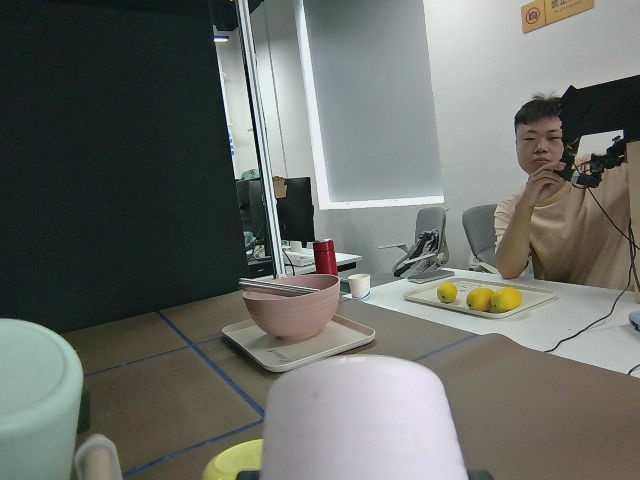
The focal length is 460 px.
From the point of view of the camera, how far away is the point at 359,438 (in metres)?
0.113

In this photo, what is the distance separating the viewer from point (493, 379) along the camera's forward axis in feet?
2.083

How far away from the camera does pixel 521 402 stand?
1.857ft

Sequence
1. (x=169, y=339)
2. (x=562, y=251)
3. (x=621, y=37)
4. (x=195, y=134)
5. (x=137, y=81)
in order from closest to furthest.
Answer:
(x=169, y=339), (x=137, y=81), (x=195, y=134), (x=562, y=251), (x=621, y=37)

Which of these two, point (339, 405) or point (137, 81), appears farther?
point (137, 81)

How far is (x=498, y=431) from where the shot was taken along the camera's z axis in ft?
1.676

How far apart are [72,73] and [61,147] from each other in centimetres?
20.4

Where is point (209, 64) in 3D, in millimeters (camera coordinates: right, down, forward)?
(-349, -544, 1445)

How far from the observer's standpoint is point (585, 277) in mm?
1505

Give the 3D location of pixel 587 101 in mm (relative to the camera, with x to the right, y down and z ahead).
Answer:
(672, -346, 1164)

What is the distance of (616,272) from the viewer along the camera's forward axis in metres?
1.425

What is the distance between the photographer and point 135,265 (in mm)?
1323

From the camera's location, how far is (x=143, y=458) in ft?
1.826

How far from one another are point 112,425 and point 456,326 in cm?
82.0

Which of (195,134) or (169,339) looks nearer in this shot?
(169,339)

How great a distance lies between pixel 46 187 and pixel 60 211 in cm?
7.0

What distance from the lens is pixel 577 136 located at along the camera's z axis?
1212mm

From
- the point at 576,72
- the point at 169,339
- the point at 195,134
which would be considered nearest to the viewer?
the point at 169,339

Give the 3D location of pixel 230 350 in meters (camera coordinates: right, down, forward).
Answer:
(-0.176, 0.218, 0.899)

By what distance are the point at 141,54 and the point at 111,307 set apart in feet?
2.390

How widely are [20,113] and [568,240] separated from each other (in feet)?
5.388

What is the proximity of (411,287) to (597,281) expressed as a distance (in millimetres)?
584

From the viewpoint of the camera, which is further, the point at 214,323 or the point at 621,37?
the point at 621,37
